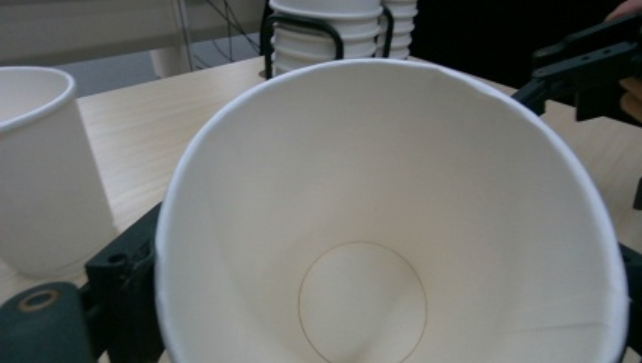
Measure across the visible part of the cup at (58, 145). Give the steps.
Physical span ≈ 12.7 cm
Edge pixels: (58, 70), (58, 276)
Span in pixels = 276 − 70 = 206 px
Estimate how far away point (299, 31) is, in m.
0.242
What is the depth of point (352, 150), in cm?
10.0
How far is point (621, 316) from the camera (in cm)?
5.1
